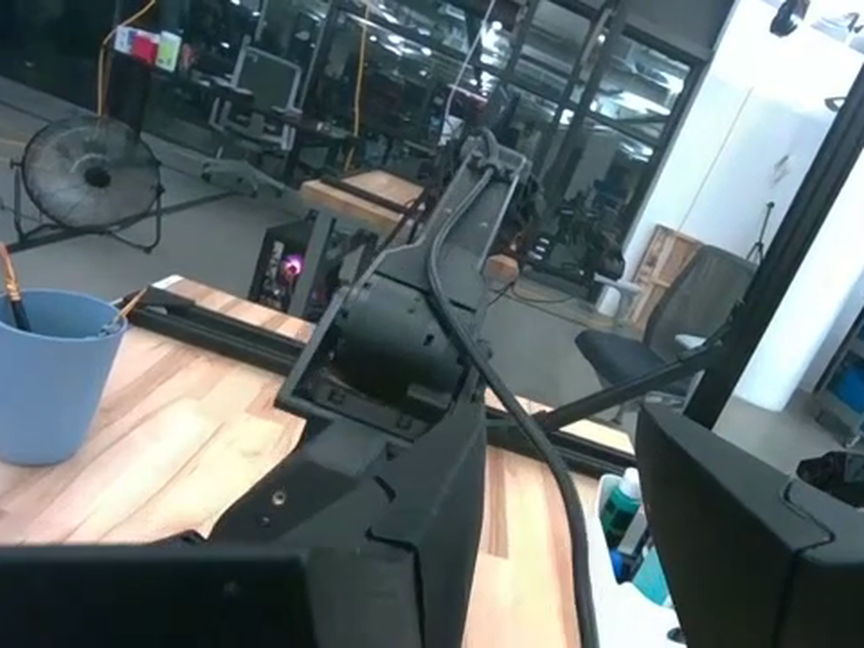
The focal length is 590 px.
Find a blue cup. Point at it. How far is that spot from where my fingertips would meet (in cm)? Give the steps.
Where the fingertips would meet: pixel (572, 431), depth ≈ 11.0 cm
Blue cup: pixel (49, 362), depth ≈ 41.6 cm
Forward = object depth - fingertip depth = 41.6 - 11.0 = 30.6 cm
Right of the fingertips ≈ -34.8 cm
Down from the fingertips ≈ 0.5 cm
Total distance = sqrt(forward^2 + right^2 + down^2) = sqrt(30.6^2 + (-34.8)^2 + 0.5^2) = 46.3 cm
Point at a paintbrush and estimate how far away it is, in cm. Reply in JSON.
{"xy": [13, 297], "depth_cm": 43.6}
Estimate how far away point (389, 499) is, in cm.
6.7
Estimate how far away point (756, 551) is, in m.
0.066
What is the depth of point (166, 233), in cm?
325.3
